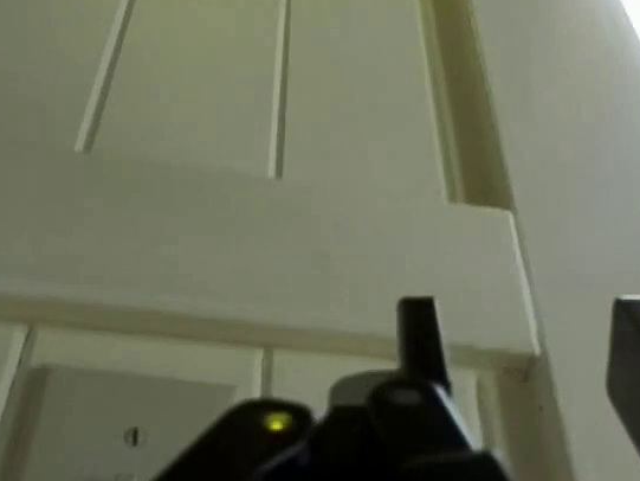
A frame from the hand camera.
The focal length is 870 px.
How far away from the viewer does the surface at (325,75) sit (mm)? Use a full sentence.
From the viewpoint of this photo, the surface at (325,75) is 453 mm away.
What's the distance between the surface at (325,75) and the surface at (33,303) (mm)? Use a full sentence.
A string stretched from the surface at (325,75) to the surface at (33,303) would measure 210 mm.
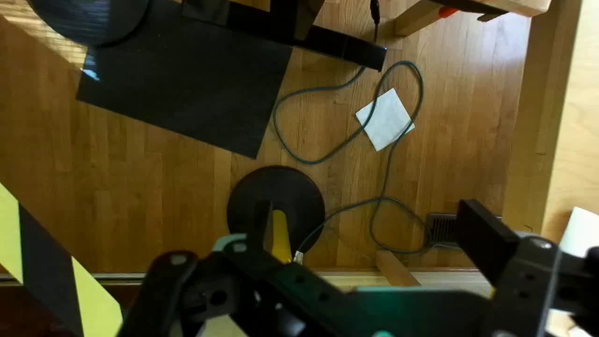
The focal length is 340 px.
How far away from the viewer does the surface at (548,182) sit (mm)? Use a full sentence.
From the viewpoint of this photo, the surface at (548,182) is 420 mm away.
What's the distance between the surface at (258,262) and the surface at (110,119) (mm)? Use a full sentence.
A string stretched from the surface at (258,262) to the surface at (110,119) would measure 1166 mm.
